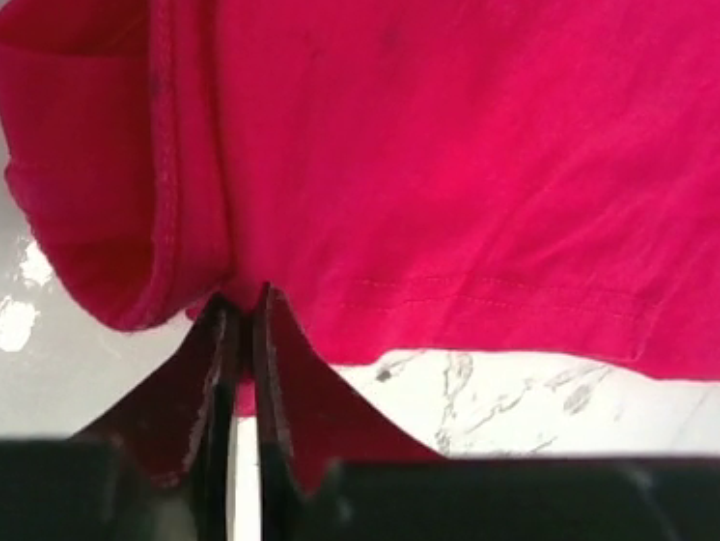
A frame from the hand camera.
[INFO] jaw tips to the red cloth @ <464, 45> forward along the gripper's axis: 6cm
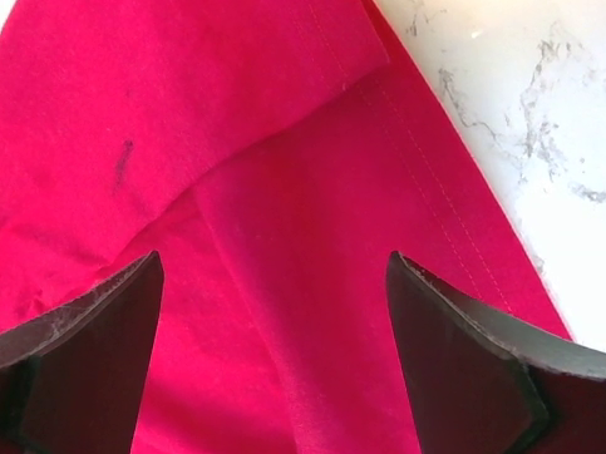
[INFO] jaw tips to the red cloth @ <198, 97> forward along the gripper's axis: 6cm
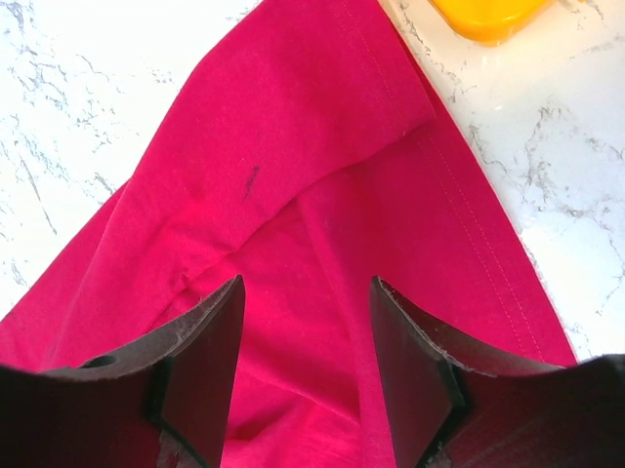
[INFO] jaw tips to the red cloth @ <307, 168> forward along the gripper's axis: 8cm
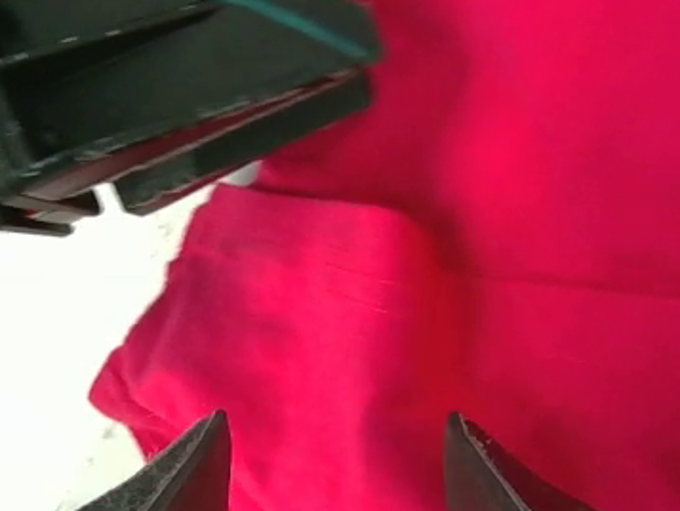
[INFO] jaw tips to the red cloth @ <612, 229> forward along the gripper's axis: 4cm
